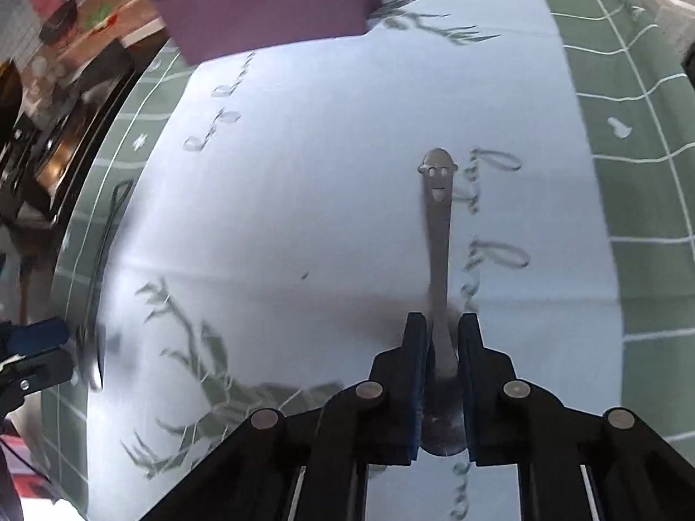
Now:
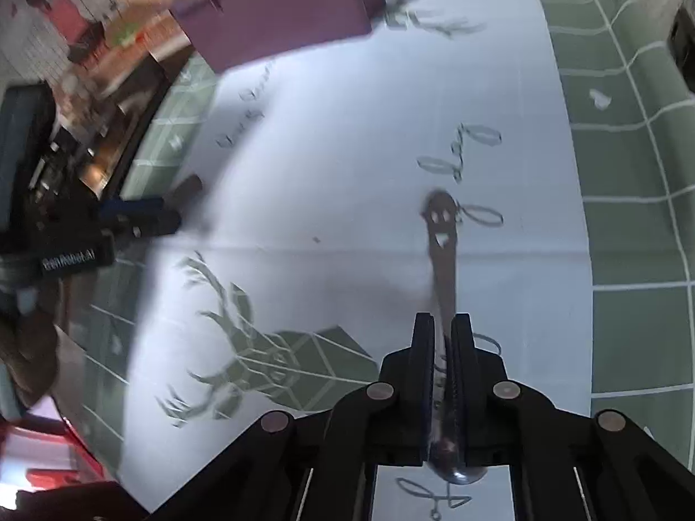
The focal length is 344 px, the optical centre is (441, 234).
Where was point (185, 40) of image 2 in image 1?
[160, 25]
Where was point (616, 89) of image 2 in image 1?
[635, 118]
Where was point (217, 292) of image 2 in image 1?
[184, 326]
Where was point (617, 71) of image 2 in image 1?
[636, 99]
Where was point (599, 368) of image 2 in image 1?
hidden
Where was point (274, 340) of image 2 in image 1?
[256, 392]
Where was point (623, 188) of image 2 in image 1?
[648, 227]
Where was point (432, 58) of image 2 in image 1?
[438, 66]
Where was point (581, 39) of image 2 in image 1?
[597, 61]
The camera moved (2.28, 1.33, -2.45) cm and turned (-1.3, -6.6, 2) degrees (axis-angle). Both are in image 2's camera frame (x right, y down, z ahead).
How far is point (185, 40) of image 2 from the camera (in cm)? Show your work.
In image 1: (160, 25)
Lens distortion: too large to triangulate
Estimated depth: about 35.4 cm
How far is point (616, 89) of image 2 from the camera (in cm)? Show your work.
In image 1: (635, 118)
Lens distortion: too large to triangulate
Estimated depth: about 18.2 cm
